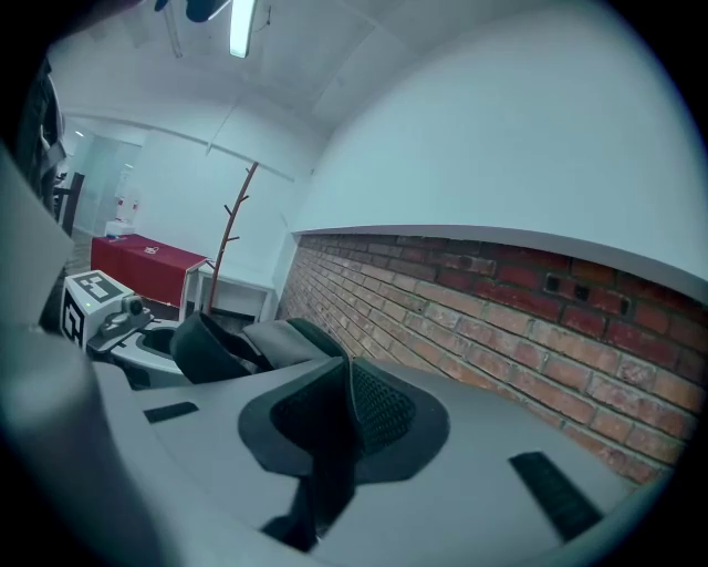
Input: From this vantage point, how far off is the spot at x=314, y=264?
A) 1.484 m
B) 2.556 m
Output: A
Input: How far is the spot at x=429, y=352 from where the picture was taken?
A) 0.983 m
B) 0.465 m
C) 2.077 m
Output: B
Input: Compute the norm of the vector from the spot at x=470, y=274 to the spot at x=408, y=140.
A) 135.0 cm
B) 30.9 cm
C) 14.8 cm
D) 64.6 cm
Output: D
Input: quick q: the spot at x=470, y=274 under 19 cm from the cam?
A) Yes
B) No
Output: B
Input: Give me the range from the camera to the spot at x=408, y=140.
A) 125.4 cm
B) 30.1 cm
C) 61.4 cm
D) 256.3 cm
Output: C
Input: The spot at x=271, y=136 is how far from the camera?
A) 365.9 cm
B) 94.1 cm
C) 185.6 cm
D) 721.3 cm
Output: C
